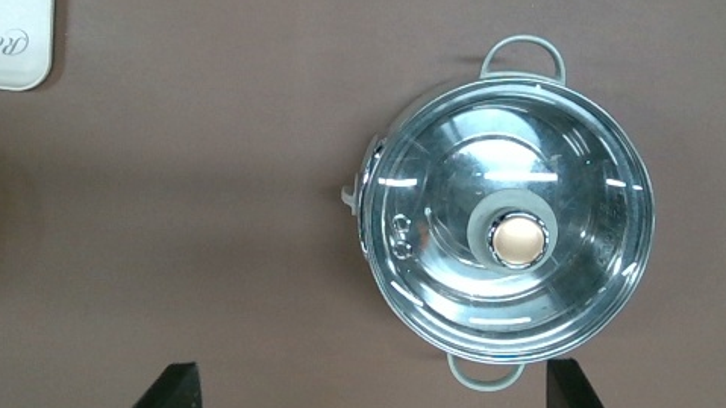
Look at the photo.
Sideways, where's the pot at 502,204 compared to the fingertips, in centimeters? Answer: right: 8.3
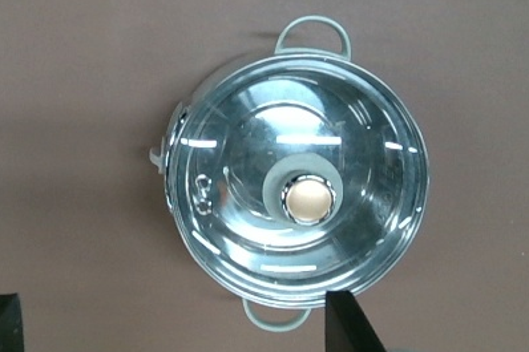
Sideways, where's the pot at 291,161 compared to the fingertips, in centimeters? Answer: right: 8.8
